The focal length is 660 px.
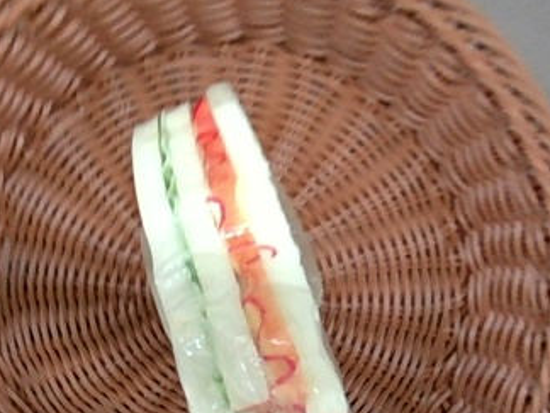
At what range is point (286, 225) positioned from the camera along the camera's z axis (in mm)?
220

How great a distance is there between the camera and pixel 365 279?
0.979ft

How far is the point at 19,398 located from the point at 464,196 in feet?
0.74

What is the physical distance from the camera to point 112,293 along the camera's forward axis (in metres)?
0.30

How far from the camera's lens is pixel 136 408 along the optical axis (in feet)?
0.98

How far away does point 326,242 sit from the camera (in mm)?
297

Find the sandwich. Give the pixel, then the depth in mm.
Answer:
(231, 299), 204 mm

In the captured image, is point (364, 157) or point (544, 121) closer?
point (544, 121)

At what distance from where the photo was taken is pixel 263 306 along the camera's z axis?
0.20m

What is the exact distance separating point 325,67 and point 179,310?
139 mm

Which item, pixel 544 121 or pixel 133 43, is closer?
pixel 544 121

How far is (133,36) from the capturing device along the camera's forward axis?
28.5 cm

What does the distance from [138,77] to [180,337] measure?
0.14 m

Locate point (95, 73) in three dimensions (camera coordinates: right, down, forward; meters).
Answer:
(-0.078, -0.057, 0.292)

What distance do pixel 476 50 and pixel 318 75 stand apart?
0.07 m

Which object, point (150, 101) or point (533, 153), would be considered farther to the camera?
point (150, 101)

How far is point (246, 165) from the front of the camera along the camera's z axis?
235 millimetres

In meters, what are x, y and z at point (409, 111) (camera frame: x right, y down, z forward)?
(0.058, -0.040, 0.293)
